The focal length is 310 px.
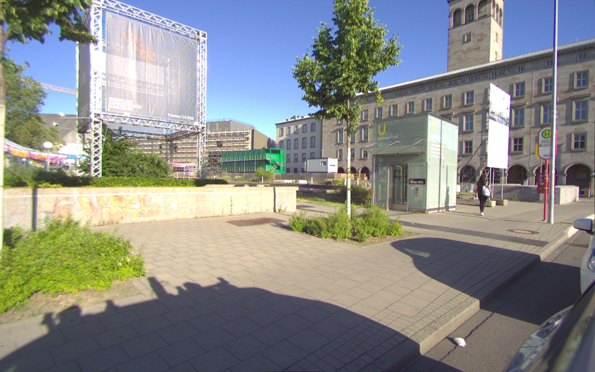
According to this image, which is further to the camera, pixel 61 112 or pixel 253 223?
pixel 61 112

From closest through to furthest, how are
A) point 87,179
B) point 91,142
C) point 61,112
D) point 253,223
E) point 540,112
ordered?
point 253,223 < point 87,179 < point 61,112 < point 91,142 < point 540,112

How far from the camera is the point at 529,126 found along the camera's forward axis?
4679 centimetres

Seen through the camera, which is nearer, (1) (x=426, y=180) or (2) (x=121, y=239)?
(2) (x=121, y=239)

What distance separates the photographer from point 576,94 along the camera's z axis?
140 feet

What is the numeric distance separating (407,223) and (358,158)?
2443 inches

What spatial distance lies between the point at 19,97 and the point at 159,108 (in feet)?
200

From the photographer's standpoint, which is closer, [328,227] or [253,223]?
[328,227]

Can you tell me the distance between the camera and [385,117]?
584 inches

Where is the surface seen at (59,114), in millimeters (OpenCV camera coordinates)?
(-10076, -2815, 13216)

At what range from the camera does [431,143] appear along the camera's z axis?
525 inches

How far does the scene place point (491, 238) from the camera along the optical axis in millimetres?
7619

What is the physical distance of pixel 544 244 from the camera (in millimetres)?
7068

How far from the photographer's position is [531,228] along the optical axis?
9345 mm

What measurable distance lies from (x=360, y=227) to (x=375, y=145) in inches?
340

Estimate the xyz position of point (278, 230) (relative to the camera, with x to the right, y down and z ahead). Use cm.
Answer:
(-37, 116, 774)

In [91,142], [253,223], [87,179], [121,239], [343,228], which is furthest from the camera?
[91,142]

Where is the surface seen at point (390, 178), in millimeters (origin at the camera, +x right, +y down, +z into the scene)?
(4665, -175, 14727)

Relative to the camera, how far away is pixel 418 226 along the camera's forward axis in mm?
9150

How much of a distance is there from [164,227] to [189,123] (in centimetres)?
951

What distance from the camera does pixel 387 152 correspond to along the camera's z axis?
14.6 m

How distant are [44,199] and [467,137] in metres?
59.0

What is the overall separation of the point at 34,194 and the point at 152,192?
2533mm
